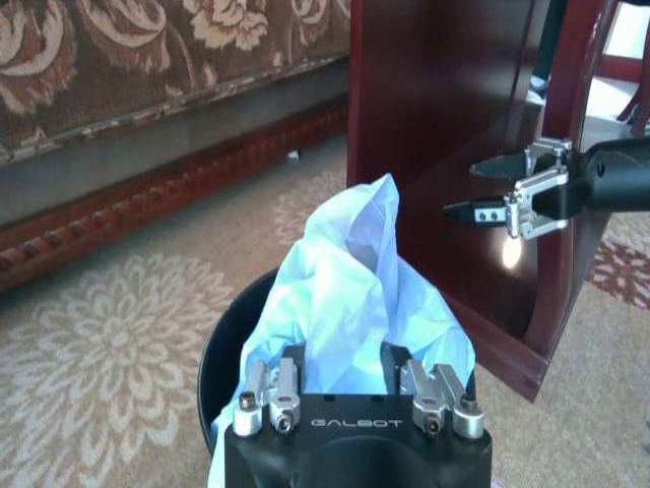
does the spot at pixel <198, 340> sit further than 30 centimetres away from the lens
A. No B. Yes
B

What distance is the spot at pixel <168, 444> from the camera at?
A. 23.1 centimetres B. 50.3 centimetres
B

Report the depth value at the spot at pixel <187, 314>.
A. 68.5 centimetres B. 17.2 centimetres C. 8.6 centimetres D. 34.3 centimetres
A

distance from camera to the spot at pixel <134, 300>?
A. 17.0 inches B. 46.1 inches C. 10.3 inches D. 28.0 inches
D

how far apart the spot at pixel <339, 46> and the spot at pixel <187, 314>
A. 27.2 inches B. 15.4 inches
A

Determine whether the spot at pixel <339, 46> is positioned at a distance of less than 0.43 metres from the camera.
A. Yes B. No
B

